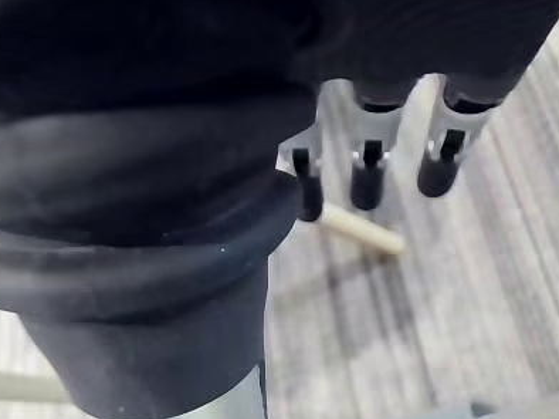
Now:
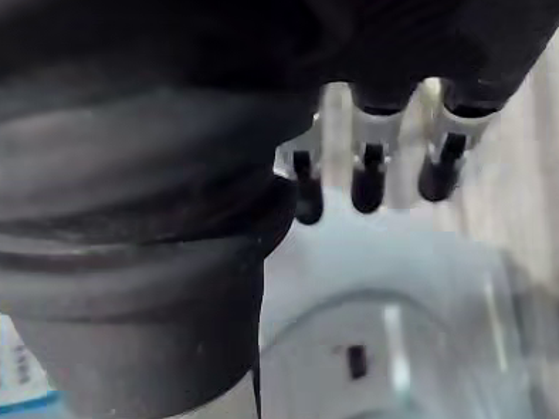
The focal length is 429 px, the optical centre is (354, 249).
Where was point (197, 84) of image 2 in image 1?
on the gripper
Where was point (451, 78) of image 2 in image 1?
on the gripper
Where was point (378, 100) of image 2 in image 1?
on the gripper
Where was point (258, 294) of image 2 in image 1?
on the gripper
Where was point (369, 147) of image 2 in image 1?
on the gripper
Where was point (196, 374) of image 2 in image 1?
on the gripper
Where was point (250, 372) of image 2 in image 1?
on the gripper
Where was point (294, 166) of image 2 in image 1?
on the gripper
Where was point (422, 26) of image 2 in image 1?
on the gripper
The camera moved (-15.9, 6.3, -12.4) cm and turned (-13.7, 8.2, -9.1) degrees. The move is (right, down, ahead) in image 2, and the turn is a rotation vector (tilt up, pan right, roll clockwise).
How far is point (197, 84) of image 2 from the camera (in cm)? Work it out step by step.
Same point in image 1: it moves with the camera, so can't triangulate
Depth by eye ~ 4.6 cm
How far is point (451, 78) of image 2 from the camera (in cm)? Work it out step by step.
Same point in image 1: it moves with the camera, so can't triangulate
Depth by eye ~ 8.4 cm
